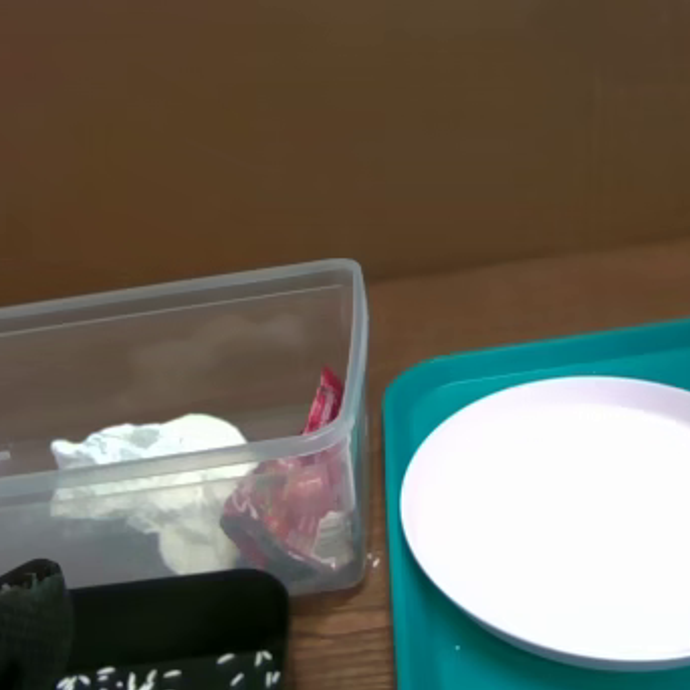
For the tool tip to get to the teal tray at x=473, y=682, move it 34 millimetres right, 152 millimetres down and 105 millimetres forward.
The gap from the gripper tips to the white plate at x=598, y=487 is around 260 millimetres.
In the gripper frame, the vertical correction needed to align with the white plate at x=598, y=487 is 129 millimetres down.
